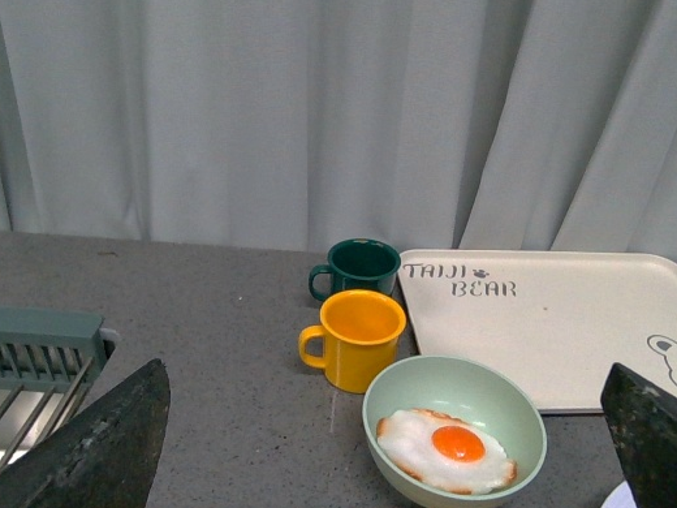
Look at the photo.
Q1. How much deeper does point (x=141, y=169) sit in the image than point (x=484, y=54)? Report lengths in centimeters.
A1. Approximately 8.9 cm.

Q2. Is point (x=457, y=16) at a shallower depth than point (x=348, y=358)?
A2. No.

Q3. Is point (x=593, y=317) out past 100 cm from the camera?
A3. No.

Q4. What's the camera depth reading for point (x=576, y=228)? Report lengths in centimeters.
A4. Approximately 66.9 cm.

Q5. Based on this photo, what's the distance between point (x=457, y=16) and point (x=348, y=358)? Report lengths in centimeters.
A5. Approximately 35.8 cm.

